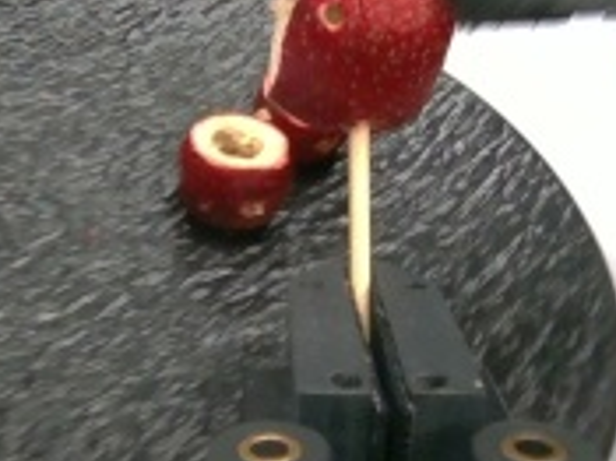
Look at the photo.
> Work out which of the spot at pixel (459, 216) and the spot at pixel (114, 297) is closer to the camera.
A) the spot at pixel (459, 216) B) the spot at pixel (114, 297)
B)
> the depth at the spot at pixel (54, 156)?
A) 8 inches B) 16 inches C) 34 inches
A)
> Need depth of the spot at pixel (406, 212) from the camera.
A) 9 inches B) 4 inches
A)
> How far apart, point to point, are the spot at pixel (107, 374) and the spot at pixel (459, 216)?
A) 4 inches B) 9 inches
A)
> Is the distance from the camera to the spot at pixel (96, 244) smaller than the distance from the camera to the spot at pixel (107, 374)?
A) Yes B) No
B)
